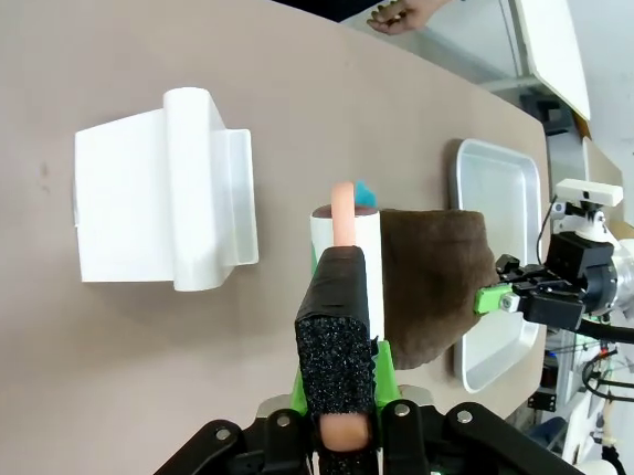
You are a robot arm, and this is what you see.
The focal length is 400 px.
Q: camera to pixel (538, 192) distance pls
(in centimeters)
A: It's about 68.7 centimeters away.
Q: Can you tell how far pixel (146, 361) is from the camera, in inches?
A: Roughly 10.5 inches from the viewpoint.
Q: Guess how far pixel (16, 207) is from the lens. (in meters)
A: 0.209 meters or so.
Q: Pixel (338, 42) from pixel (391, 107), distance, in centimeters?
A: The distance is about 9.8 centimeters.
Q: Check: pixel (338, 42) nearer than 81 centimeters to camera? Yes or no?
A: Yes.
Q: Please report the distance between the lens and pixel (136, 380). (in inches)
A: That's 10.2 inches.
